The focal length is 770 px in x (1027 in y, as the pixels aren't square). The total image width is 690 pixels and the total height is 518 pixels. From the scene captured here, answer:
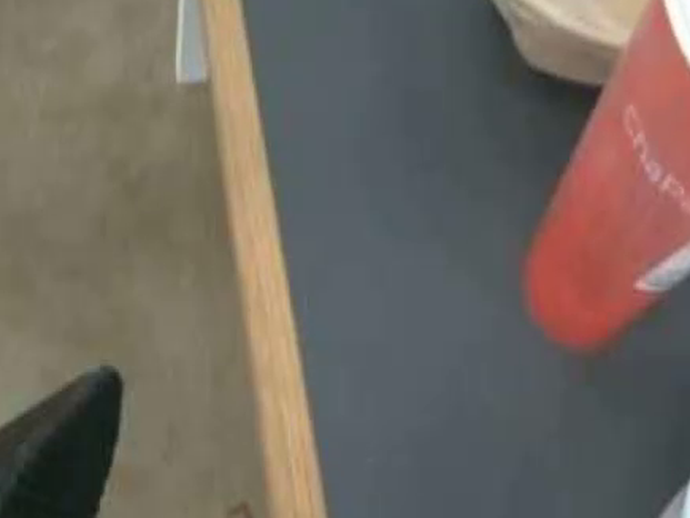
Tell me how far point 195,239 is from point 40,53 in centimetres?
36.7

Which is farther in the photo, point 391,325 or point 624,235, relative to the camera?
point 391,325

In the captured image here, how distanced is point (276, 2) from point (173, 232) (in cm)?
85.4

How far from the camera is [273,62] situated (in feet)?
1.400

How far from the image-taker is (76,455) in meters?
0.110

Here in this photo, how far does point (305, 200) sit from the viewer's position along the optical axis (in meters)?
0.401

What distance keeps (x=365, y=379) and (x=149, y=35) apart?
1117 millimetres

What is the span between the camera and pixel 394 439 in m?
0.365

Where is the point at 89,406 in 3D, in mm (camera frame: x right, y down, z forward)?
(-38, 16, 114)

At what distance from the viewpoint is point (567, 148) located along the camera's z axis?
440 millimetres

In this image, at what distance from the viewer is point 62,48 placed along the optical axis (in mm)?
1336

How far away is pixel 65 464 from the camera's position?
0.107 meters

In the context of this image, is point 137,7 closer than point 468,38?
No

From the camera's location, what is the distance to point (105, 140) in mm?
1289

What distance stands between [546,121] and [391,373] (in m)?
0.155

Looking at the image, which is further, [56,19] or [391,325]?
[56,19]

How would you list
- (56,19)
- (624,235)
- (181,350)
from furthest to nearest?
(56,19), (181,350), (624,235)

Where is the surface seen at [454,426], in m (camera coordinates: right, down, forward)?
(0.053, 0.062, 0.372)

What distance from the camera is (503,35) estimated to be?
1.511ft

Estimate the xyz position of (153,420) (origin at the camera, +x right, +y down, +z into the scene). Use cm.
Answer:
(-28.6, 18.2, 115.1)

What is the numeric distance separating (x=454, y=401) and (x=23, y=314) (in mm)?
959

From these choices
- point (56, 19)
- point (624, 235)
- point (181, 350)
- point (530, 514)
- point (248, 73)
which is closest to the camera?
point (624, 235)

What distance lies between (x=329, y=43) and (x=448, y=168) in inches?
3.38
